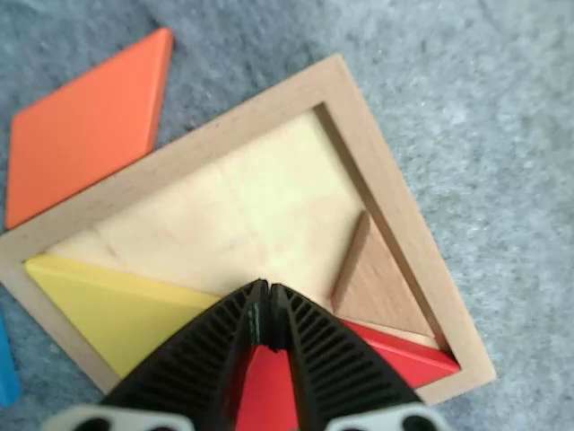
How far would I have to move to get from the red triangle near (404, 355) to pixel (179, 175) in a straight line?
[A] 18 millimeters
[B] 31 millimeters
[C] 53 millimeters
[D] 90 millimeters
[D]
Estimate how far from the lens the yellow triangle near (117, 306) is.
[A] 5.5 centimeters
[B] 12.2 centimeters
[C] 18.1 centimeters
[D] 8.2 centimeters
[B]
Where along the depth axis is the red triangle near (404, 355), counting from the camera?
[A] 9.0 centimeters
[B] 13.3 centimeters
[B]
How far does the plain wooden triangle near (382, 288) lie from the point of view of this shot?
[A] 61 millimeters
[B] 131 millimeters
[B]
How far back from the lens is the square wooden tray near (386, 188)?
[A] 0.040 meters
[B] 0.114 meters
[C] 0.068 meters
[B]
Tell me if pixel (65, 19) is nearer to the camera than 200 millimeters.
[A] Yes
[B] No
[A]
